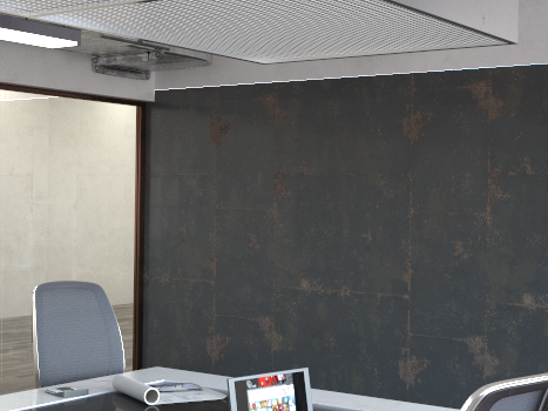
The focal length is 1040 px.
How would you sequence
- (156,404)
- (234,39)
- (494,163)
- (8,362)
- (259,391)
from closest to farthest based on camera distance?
(259,391) → (156,404) → (234,39) → (494,163) → (8,362)

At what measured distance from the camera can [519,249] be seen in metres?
7.28

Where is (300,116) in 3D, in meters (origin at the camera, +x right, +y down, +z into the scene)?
(0.21, -0.70, 8.27)

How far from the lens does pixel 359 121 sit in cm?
798

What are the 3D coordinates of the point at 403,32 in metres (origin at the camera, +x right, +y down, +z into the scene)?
(0.55, -0.74, 4.52)

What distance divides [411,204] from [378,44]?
3.02 metres

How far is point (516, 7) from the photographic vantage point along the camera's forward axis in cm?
468

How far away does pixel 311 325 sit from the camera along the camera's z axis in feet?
26.9

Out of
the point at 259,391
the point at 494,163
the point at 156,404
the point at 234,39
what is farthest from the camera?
the point at 494,163

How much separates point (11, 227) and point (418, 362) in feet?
10.6

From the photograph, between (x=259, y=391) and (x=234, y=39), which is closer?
(x=259, y=391)

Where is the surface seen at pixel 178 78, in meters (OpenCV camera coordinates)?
(-0.82, -1.10, 8.97)

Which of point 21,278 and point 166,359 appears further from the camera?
point 166,359

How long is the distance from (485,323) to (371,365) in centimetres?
98

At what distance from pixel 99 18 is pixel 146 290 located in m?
5.20

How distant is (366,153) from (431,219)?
0.73 m

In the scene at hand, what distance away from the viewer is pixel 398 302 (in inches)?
307

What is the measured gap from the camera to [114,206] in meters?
8.89

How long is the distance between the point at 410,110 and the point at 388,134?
0.78 ft

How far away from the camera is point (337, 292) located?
8082 millimetres

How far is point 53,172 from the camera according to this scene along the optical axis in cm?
828

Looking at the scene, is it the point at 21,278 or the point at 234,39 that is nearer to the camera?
the point at 234,39

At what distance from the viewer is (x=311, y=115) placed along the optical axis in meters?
8.22
